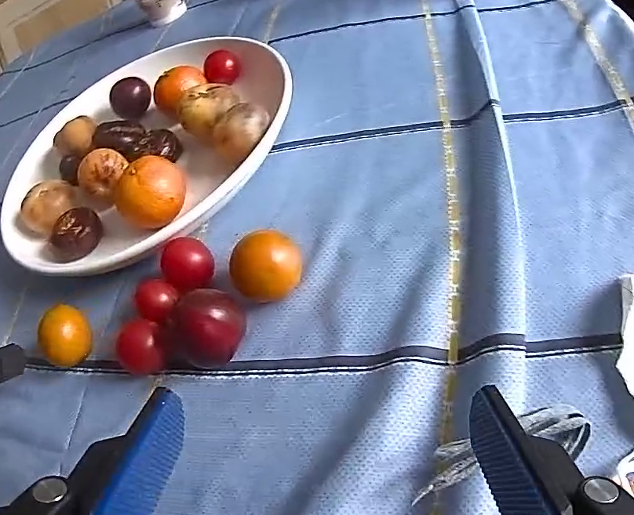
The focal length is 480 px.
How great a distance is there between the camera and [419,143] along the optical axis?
298 millimetres

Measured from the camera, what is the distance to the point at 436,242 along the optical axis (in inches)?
9.90

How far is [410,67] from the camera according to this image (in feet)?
1.152

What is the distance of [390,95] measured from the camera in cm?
33.5

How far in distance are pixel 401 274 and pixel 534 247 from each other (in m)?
0.072

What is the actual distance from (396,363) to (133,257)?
6.30 inches

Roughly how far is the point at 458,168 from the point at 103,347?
24.2 centimetres

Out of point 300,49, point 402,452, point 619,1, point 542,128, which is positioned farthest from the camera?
point 619,1

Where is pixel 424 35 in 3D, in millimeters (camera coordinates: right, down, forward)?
(90, -190, 375)

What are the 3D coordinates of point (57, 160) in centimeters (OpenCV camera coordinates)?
(-23.7, -9.0, 39.1)

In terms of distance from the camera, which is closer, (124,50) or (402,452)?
(402,452)

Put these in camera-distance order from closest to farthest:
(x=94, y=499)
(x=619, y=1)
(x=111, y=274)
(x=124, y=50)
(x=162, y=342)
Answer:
(x=94, y=499)
(x=162, y=342)
(x=111, y=274)
(x=124, y=50)
(x=619, y=1)

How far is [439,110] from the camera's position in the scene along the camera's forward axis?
31.3 cm

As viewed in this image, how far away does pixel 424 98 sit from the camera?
324 mm

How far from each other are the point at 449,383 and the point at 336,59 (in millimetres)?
288

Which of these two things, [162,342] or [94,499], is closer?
[94,499]

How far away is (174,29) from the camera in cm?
53.1

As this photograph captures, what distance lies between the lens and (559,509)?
0.068m

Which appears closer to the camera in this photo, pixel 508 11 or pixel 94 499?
pixel 94 499

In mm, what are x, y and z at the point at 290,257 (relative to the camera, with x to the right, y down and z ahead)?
(-13, 0, 241)

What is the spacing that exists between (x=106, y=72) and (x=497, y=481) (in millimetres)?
586

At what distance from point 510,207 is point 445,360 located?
8.9cm

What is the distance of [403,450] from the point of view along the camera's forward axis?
0.628ft
